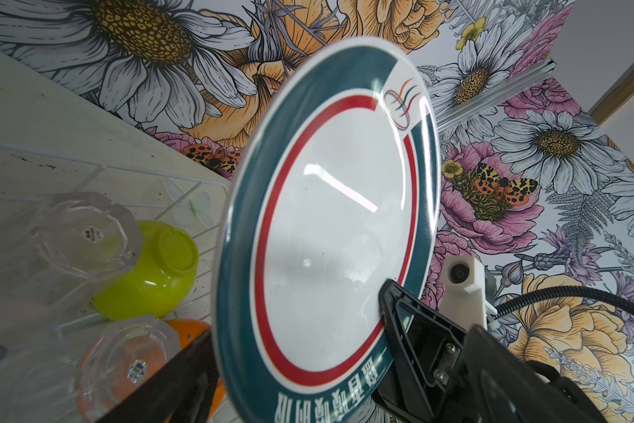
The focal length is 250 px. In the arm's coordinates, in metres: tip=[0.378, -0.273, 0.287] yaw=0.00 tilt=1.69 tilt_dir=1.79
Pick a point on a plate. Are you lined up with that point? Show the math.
Plate: pixel (328, 222)
Going straight down, the gripper lands at: (278, 375)
Gap right in the image ≈ -0.033 m, ignoring height (the point only appears right of the landing spot because of the viewpoint)
Gap up in the image ≈ 0.036 m
Image right, in the arm's axes = (cos(yaw), sin(yaw)) = (cos(0.00), sin(0.00)) = (1.000, 0.000)
Image up, in the arm's axes = (-sin(yaw), cos(yaw)) = (0.000, 1.000)
Move = gap right × image right + gap up × image up = -0.033 × (1.000, 0.000) + 0.036 × (0.000, 1.000) = (-0.033, 0.036) m
Goal = tip + move = (0.378, -0.273) + (-0.033, 0.036) = (0.345, -0.237) m
Length of the move = √((-0.033)² + 0.036²) = 0.049 m
Lined up (within 0.02 m)? 0.049 ≥ 0.02, so no
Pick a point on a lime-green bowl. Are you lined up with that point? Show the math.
Lime-green bowl: pixel (151, 290)
Going straight down, the gripper lands at: (278, 375)
Gap right in the image ≈ -0.030 m
Gap up in the image ≈ 0.149 m
Image right, in the arm's axes = (cos(yaw), sin(yaw)) = (cos(0.00), sin(0.00)) = (1.000, 0.000)
Image up, in the arm's axes = (-sin(yaw), cos(yaw)) = (0.000, 1.000)
Move = gap right × image right + gap up × image up = -0.030 × (1.000, 0.000) + 0.149 × (0.000, 1.000) = (-0.030, 0.149) m
Goal = tip + move = (0.378, -0.273) + (-0.030, 0.149) = (0.348, -0.124) m
Length of the move = √((-0.030)² + 0.149²) = 0.152 m
Lined up (within 0.02 m)? 0.152 ≥ 0.02, so no
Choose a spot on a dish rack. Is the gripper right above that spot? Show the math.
Dish rack: pixel (160, 196)
Going straight down, the gripper lands at: (278, 375)
Gap right in the image ≈ -0.126 m
Gap up in the image ≈ 0.313 m
Image right, in the arm's axes = (cos(yaw), sin(yaw)) = (cos(0.00), sin(0.00)) = (1.000, 0.000)
Image up, in the arm's axes = (-sin(yaw), cos(yaw)) = (0.000, 1.000)
Move = gap right × image right + gap up × image up = -0.126 × (1.000, 0.000) + 0.313 × (0.000, 1.000) = (-0.126, 0.313) m
Goal = tip + move = (0.378, -0.273) + (-0.126, 0.313) = (0.252, 0.040) m
Length of the move = √((-0.126)² + 0.313²) = 0.337 m
Lined up (within 0.02 m)? 0.337 ≥ 0.02, so no
